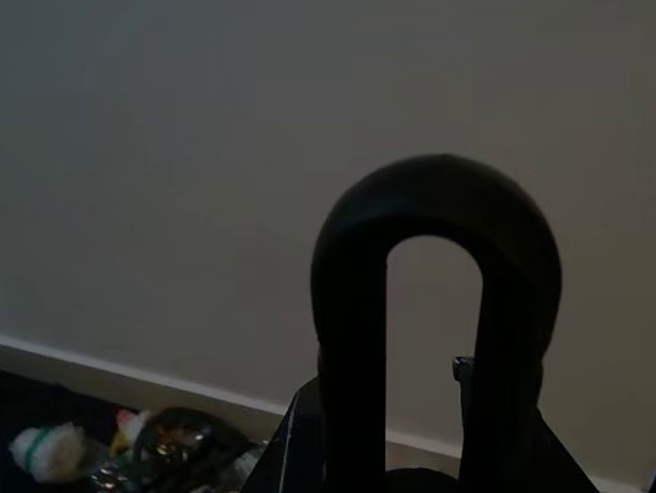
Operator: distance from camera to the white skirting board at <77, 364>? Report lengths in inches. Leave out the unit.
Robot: 34.3
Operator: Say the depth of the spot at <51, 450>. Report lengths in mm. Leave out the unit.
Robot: 771
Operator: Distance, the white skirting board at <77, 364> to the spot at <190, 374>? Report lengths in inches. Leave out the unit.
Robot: 7.7
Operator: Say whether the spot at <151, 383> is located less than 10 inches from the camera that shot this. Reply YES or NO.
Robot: NO
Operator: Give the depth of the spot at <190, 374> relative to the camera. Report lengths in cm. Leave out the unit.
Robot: 80.2
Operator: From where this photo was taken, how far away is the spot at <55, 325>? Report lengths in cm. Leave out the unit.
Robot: 85.2
